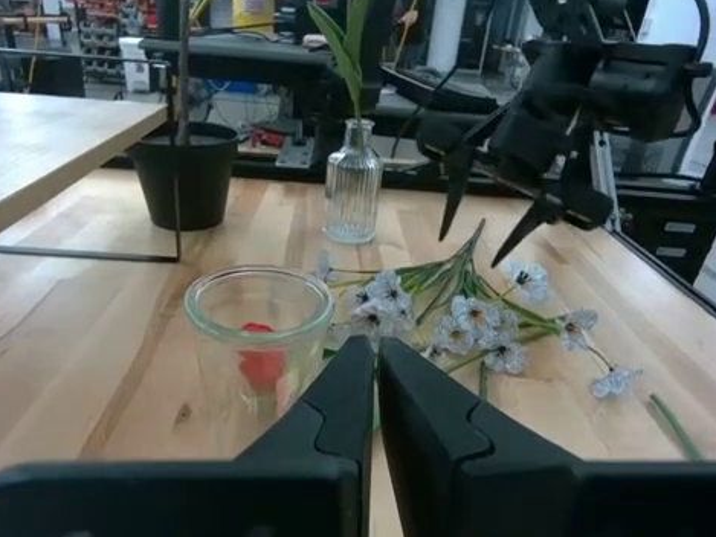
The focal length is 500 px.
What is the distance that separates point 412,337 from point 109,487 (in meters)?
0.36

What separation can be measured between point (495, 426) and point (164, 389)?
28.5cm

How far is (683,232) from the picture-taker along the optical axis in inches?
29.86

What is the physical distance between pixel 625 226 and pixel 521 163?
0.39 meters

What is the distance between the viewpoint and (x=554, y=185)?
0.44 m

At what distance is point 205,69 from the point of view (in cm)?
100.0

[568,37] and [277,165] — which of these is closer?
[568,37]

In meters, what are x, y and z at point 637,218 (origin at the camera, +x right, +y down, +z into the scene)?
(0.403, -0.072, 0.735)

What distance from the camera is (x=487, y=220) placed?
0.64 m

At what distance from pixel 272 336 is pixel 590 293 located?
429mm

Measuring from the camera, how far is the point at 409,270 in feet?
1.57

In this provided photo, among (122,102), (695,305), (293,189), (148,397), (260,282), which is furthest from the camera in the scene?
(293,189)

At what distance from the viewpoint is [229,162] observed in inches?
20.61

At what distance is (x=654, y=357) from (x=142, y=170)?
0.49 meters

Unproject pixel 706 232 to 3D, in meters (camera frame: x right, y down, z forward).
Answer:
(0.522, -0.054, 0.767)

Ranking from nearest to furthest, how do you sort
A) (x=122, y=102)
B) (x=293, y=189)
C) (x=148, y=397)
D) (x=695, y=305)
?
(x=148, y=397) → (x=122, y=102) → (x=695, y=305) → (x=293, y=189)

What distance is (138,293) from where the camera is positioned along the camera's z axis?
400 millimetres

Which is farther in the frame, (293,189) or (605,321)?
(293,189)

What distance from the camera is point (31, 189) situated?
211mm

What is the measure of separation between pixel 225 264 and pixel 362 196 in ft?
0.52

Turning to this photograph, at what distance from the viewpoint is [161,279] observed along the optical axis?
16.67 inches

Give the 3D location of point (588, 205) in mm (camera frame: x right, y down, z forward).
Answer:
(197, -54, 434)
